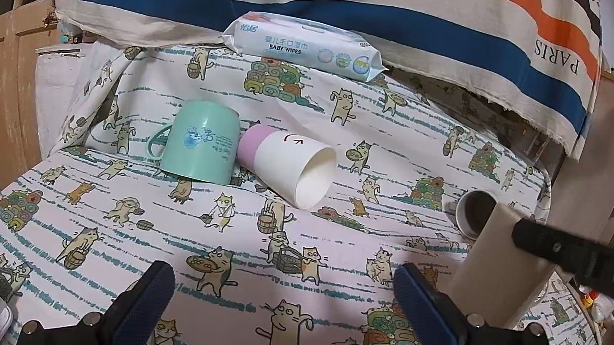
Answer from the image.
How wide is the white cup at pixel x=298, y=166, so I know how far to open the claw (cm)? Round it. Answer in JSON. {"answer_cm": 7}
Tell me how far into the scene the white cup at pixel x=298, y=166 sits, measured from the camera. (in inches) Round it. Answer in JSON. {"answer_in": 10}
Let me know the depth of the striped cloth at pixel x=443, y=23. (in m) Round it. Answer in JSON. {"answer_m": 0.29}
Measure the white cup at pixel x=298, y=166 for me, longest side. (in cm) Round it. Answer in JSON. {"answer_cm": 12}
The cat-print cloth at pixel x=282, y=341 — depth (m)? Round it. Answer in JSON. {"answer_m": 0.15}
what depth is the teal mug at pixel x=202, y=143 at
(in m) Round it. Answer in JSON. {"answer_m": 0.27}
